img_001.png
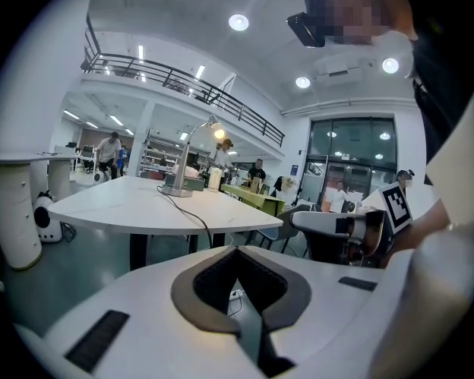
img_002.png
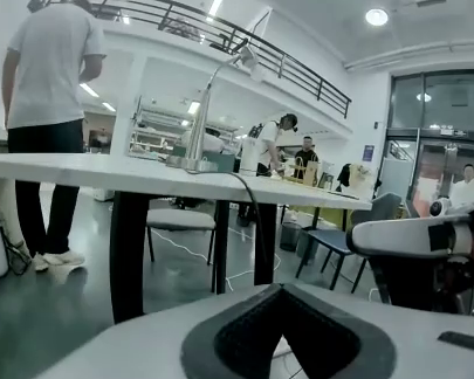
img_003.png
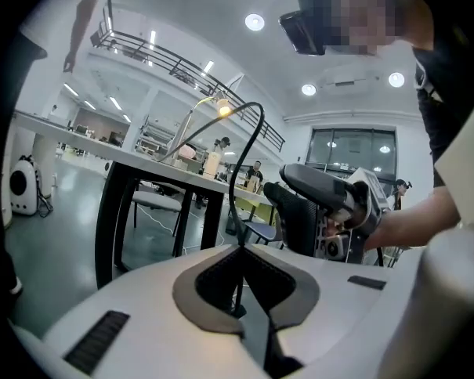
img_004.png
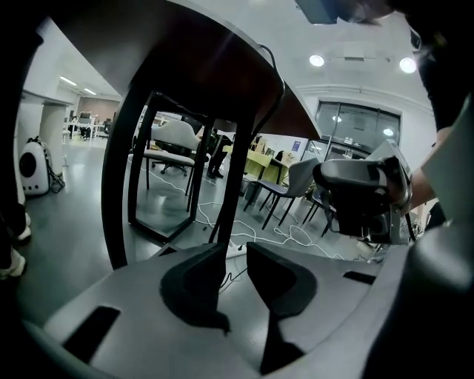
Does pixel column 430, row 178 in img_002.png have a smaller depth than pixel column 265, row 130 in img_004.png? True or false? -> false
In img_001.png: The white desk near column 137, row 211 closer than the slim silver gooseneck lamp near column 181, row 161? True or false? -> true
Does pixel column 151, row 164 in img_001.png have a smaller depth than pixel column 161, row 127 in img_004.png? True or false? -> false
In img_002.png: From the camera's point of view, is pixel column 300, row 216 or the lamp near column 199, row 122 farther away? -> pixel column 300, row 216
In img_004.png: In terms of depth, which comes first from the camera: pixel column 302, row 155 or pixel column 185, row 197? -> pixel column 185, row 197
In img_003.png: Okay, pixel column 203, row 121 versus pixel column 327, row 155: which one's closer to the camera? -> pixel column 203, row 121
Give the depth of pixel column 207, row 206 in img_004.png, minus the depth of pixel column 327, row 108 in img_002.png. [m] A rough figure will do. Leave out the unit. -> -2.7
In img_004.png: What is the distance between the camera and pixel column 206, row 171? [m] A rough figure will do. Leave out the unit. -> 2.7
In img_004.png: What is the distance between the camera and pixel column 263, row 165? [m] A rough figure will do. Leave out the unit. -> 1.5
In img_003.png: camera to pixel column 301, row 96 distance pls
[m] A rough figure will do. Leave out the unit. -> 3.9
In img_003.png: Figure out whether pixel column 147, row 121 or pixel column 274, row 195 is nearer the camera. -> pixel column 274, row 195
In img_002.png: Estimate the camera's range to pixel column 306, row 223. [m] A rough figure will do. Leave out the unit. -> 2.4
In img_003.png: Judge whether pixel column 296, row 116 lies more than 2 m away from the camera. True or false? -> true
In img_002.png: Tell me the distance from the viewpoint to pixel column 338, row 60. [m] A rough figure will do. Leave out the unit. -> 4.1
